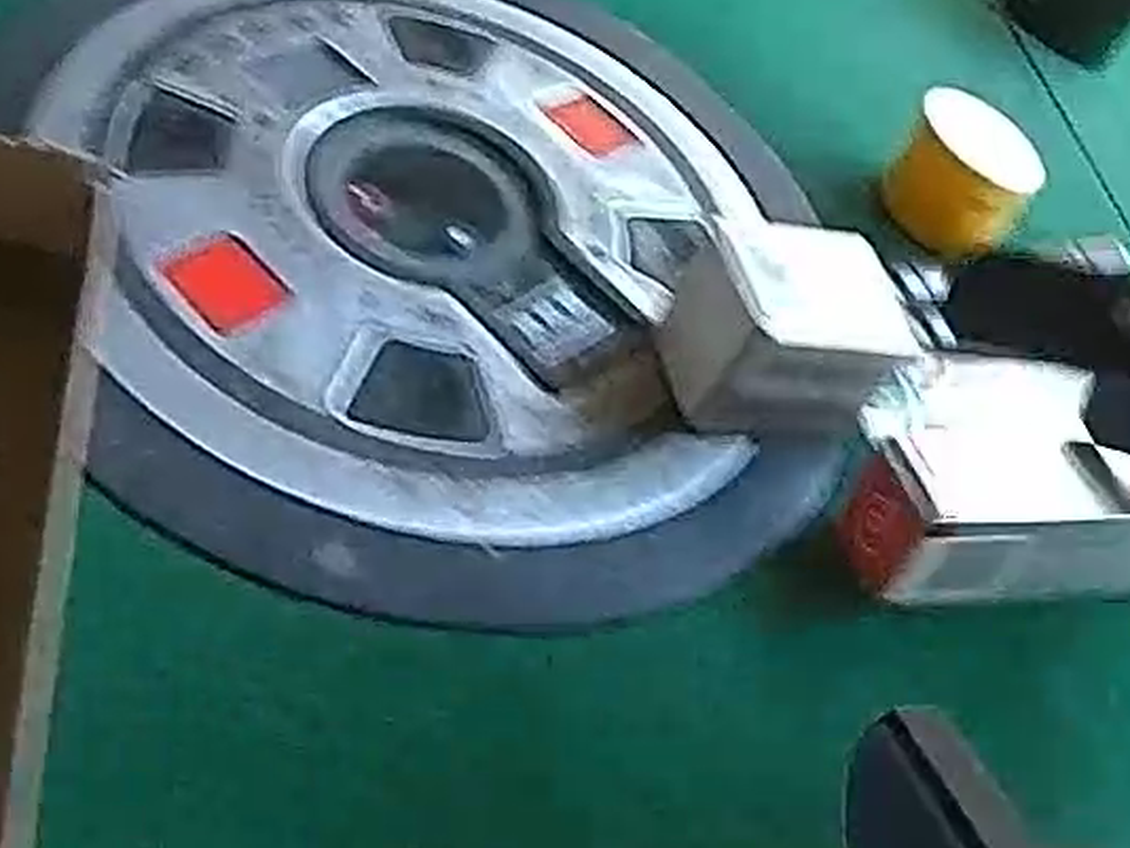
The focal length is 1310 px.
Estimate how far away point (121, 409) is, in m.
0.250
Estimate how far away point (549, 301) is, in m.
0.300
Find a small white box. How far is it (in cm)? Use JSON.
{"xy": [788, 324], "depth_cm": 26.5}
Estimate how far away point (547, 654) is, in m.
0.241
